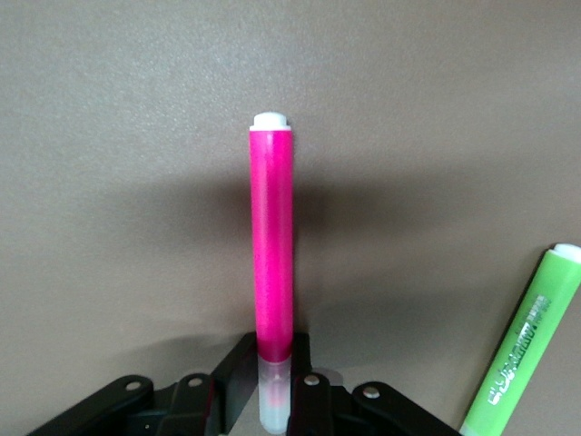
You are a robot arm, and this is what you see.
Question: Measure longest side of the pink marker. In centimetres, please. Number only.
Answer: 9.9

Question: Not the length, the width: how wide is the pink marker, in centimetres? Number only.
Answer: 1.5

